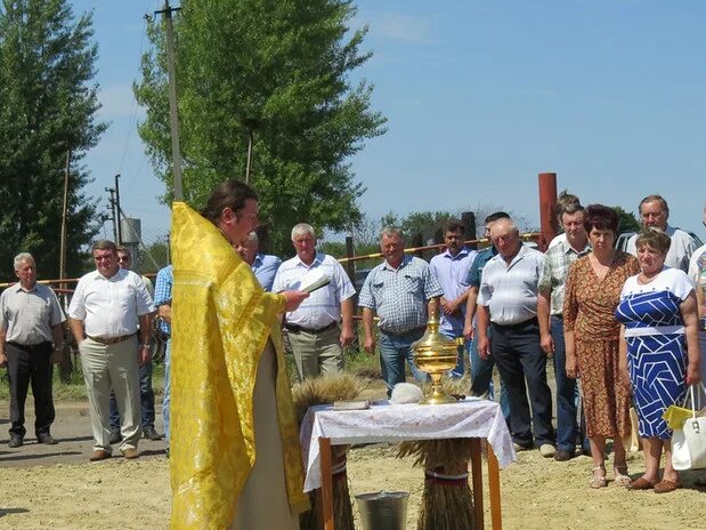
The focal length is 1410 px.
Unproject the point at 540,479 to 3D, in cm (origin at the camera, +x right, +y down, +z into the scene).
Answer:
(136, 155, 1018)

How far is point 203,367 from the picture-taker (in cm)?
713

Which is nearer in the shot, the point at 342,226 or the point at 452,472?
the point at 452,472

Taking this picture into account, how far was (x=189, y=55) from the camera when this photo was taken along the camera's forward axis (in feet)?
118

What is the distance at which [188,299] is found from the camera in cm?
723

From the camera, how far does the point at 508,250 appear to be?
1109 centimetres

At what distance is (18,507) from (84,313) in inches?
107

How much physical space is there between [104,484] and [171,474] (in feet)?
13.0

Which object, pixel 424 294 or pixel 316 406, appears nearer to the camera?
pixel 316 406

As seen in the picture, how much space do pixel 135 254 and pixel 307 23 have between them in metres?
7.31

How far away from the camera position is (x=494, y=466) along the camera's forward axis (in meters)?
7.11

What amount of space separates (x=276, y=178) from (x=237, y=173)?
1140 millimetres

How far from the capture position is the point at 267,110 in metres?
34.3

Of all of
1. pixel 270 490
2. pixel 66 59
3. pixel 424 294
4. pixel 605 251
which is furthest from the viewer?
pixel 66 59

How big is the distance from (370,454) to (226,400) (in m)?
5.06

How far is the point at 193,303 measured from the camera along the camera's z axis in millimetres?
7201

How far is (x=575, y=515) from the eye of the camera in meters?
8.77

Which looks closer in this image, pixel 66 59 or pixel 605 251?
pixel 605 251

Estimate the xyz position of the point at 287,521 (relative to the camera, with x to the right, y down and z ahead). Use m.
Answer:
(-0.34, 1.33, 7.28)

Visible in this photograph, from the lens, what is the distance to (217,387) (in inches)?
281

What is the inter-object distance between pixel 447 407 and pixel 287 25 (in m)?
28.4

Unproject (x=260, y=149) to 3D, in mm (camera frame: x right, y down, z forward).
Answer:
(-2251, -2817, 34510)

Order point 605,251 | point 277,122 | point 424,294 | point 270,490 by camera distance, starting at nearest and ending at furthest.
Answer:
point 270,490 < point 605,251 < point 424,294 < point 277,122
